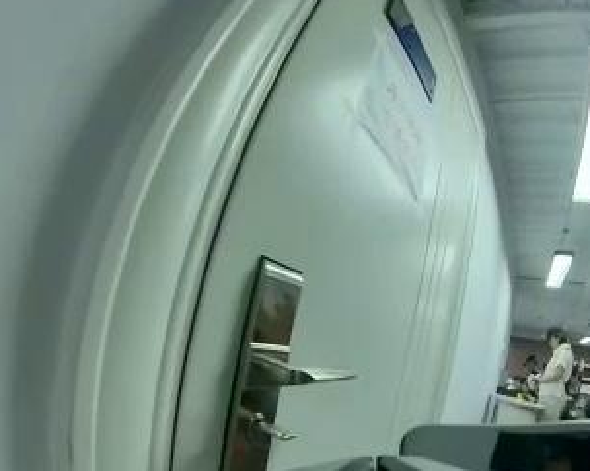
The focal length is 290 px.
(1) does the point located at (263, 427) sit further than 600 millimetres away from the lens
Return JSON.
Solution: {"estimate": false}
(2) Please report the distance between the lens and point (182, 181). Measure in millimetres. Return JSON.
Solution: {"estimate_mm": 283}
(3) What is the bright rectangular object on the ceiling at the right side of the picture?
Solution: It is a ceiling light.
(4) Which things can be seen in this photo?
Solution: A pale door with a handle, a sheet with writing, a blue sign, ceiling lights and a person in light clothing are in view.
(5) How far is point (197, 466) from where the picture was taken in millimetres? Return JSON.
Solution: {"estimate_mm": 262}
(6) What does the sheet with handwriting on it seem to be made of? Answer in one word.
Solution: Paper
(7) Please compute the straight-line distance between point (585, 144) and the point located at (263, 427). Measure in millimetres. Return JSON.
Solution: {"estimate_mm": 1797}
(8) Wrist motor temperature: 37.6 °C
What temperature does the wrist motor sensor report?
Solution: The wrist motor sensor reports 37.6 °C.
